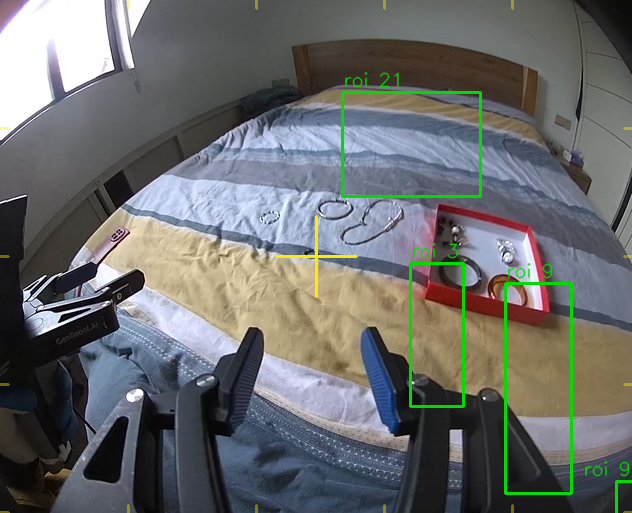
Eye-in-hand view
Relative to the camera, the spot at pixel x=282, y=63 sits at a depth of 163.3 centimeters.
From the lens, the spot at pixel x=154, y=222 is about 54.3 centimeters away.
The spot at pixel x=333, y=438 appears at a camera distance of 20.7 centimeters.
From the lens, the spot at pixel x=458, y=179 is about 56.1 centimeters away.
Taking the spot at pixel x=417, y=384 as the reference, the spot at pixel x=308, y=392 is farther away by 17.6 centimeters.
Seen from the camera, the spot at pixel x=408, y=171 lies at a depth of 59.6 centimeters.
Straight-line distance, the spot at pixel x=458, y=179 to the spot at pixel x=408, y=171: 13.9 centimeters.
